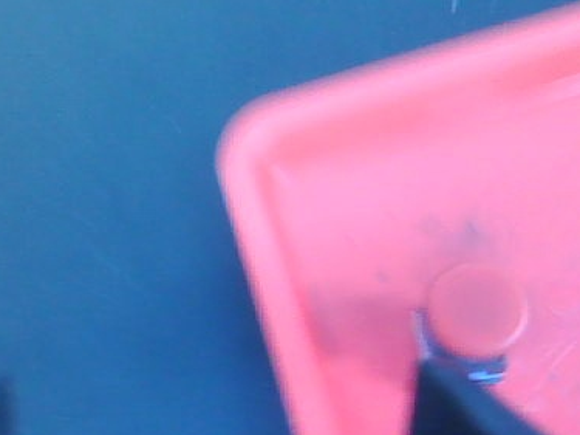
Input: distance camera the surface at column 435, row 202
Output: 42.4 centimeters
Input: I want to know how far the surface at column 290, row 70 is from the camera.
Output: 47.8 centimeters
Input: Any idea how far the surface at column 17, row 214 is from the surface at column 407, row 219?
Output: 22.5 centimeters
Input: Along the viewing direction, how far away is the surface at column 384, row 390?
Output: 37.3 centimeters
Input: What's the range from the camera to the surface at column 17, row 214?
Output: 44.1 centimeters
Input: Measure the surface at column 384, row 390 to the surface at column 324, row 169, straight line.
Output: 12.7 centimeters
Input: how far apart the surface at column 290, row 70 and the surface at column 435, row 202
Output: 12.6 centimeters
Input: So how far away from us is the surface at column 324, row 169 in this picture?
Output: 43.1 centimeters
